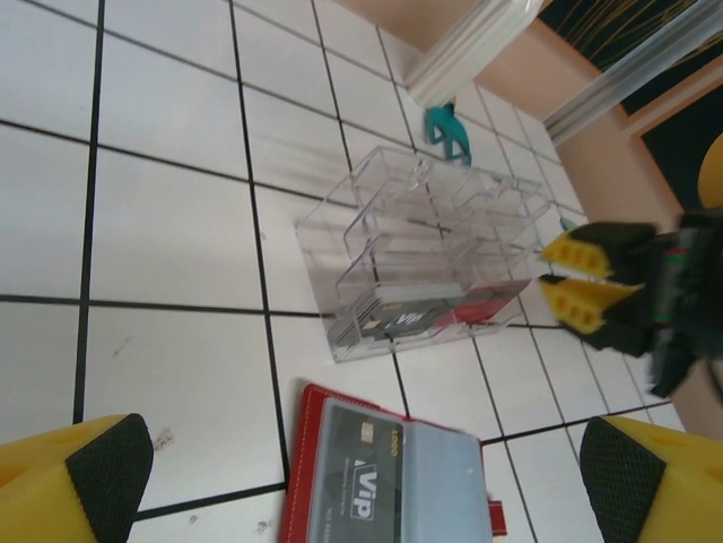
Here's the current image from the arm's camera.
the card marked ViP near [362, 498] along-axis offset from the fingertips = 10.1 cm
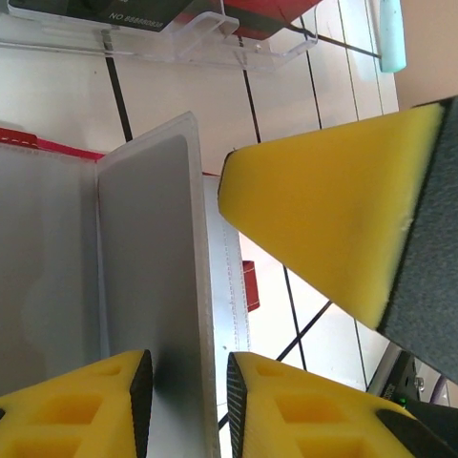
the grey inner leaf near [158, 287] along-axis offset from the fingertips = 1.2 cm
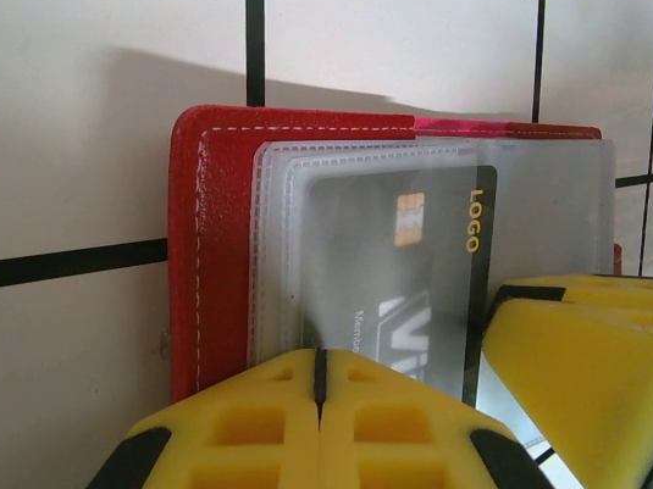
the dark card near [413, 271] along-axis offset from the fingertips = 1.8 cm
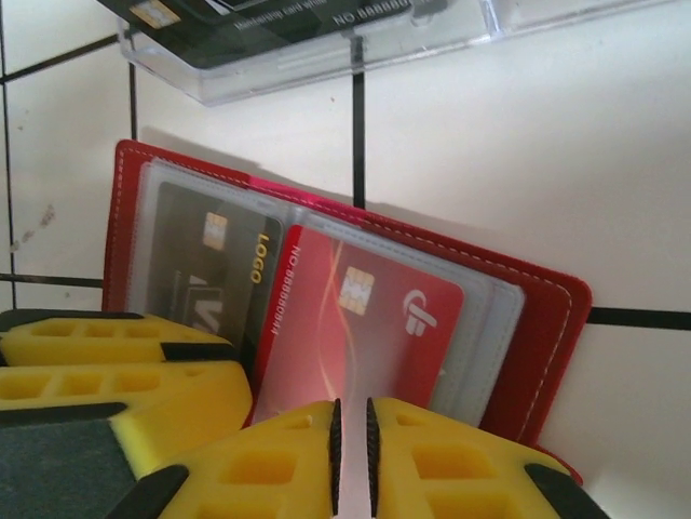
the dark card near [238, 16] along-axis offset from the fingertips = 6.4 cm
